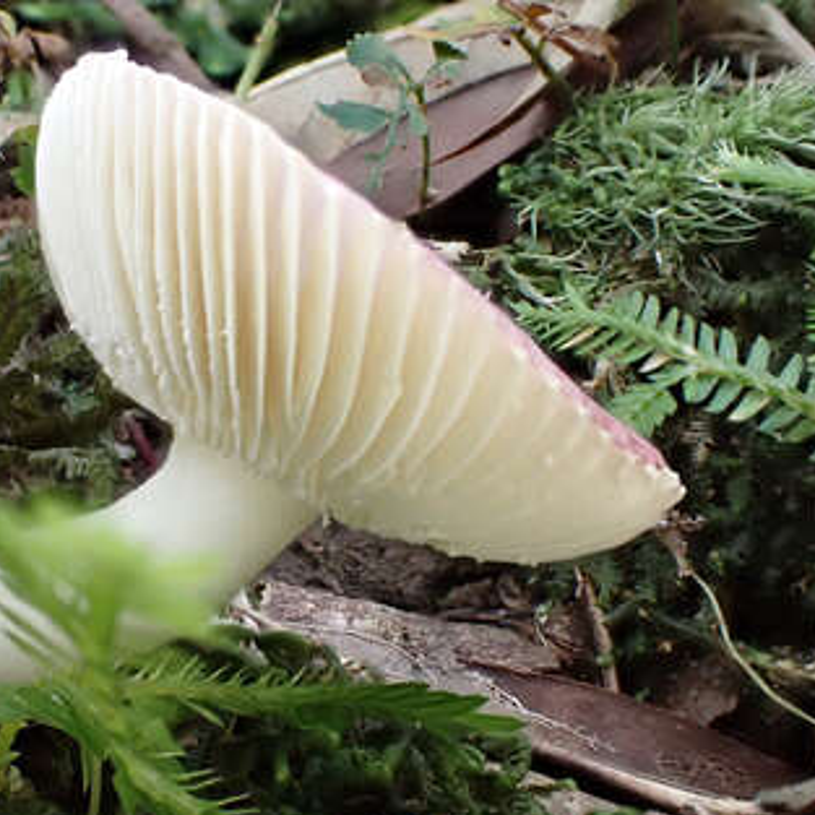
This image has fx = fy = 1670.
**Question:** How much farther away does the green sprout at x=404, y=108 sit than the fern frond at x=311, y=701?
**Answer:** 0.07 m

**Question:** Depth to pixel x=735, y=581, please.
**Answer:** 0.18 m

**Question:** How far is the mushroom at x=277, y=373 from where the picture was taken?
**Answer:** 0.12 m

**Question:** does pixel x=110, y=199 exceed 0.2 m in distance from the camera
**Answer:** No

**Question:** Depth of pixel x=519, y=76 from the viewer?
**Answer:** 0.21 m

